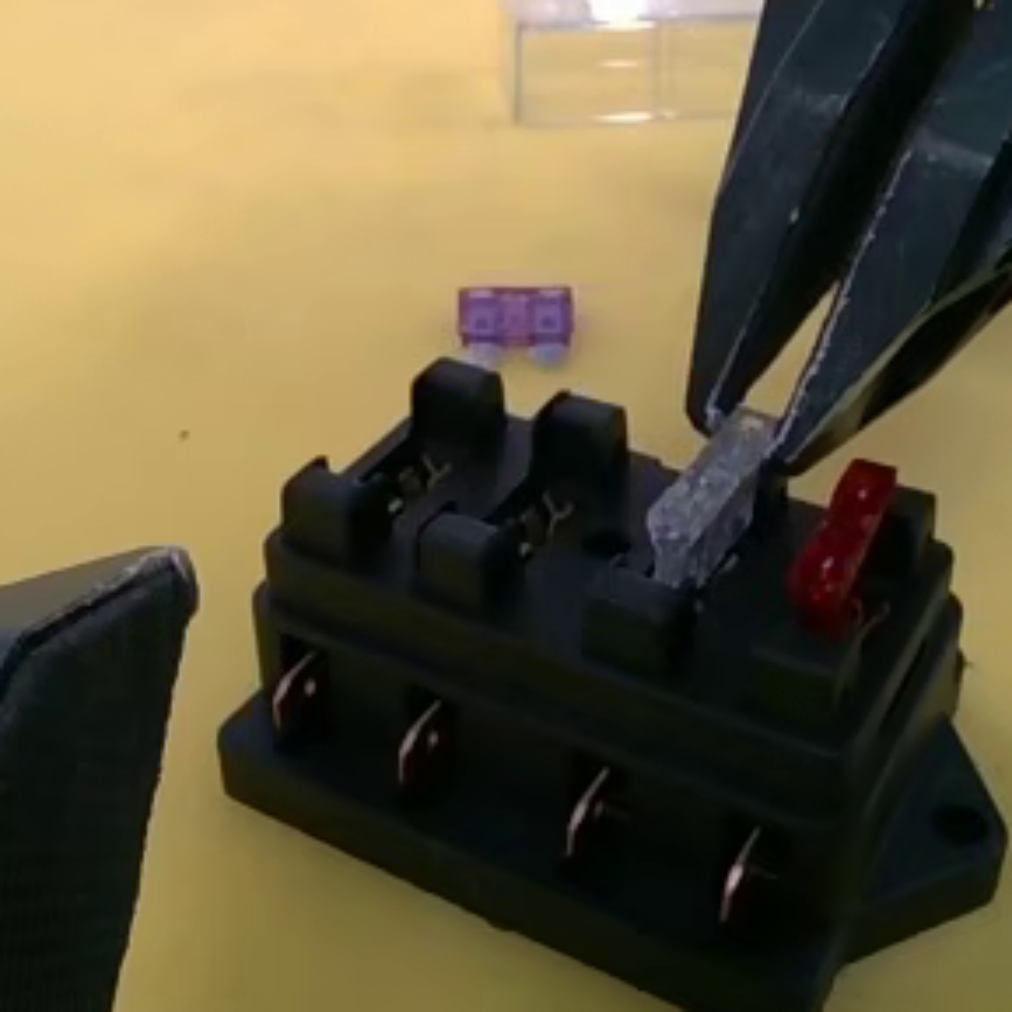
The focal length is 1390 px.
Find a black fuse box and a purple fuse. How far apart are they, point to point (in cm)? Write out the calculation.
Black fuse box: pixel (597, 737), depth ≈ 12.5 cm
Purple fuse: pixel (523, 316), depth ≈ 22.6 cm
Difference across the image ≈ 5.0 cm
Depth difference = 22.6 - 12.5 = 10.1 cm
Distance = sqrt(difference across the image^2 + depth difference^2) = sqrt(5.0^2 + 10.1^2) = 11.3 cm
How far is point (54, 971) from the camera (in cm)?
7.5
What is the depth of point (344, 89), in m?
0.330
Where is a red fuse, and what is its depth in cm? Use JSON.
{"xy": [835, 544], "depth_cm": 12.1}
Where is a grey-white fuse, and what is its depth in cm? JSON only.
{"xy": [709, 495], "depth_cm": 13.0}
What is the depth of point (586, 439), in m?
0.141
